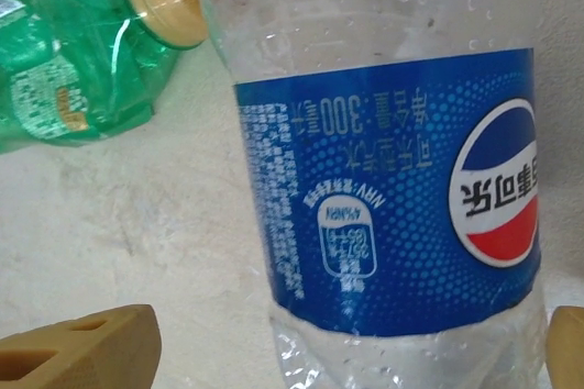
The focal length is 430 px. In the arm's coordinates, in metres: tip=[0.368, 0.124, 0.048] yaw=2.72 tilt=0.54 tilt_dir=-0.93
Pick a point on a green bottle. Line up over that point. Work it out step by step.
Green bottle: pixel (99, 21)
Where the gripper would land: (413, 262)
Error right in the image ≈ -0.091 m
Error up in the image ≈ 0.070 m
Image right, in the arm's axes = (cos(yaw), sin(yaw)) = (cos(2.72), sin(2.72)) = (-0.912, 0.409)
Image up, in the arm's axes = (-sin(yaw), cos(yaw)) = (-0.409, -0.912)
Move = error right × image right + error up × image up = -0.091 × (-0.912, 0.409) + 0.070 × (-0.409, -0.912) = (0.054, -0.101) m
Target = tip + move = (0.368, 0.124) + (0.054, -0.101) = (0.422, 0.023) m
Length of the move = √(0.054² + (-0.101)²) = 0.115 m
Already lined up (within 0.02 m)? 0.115 ≥ 0.02, so no
